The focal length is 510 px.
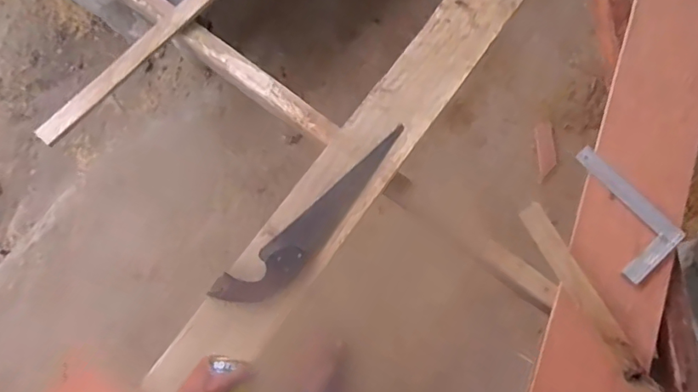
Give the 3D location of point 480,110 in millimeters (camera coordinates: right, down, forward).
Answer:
(426, -278, 1612)

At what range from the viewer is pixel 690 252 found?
3.924ft

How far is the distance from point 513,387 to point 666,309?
46.0 centimetres

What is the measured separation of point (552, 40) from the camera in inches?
64.26

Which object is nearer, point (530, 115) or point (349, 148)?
point (349, 148)

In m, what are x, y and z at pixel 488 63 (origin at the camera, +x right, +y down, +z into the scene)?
(0.458, -0.435, 1.635)

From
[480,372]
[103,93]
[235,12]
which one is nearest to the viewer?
[103,93]

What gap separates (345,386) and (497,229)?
0.631 m

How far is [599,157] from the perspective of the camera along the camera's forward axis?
3.398 feet

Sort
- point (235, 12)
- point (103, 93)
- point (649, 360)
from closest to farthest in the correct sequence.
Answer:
point (649, 360), point (103, 93), point (235, 12)

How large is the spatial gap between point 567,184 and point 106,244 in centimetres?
141.3

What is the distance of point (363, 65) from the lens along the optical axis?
1.687m

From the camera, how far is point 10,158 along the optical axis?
163.2cm

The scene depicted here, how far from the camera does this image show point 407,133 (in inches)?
41.49

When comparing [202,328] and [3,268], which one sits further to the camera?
[3,268]

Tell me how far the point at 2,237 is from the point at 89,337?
0.406m

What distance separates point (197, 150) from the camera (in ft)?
5.262

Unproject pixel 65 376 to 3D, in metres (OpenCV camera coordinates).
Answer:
(-0.841, 0.534, 1.545)

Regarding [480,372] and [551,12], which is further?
[551,12]

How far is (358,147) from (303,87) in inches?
26.92

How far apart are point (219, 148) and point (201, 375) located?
97.0 centimetres

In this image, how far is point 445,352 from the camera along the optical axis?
1434mm

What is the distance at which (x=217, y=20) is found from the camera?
5.109 feet
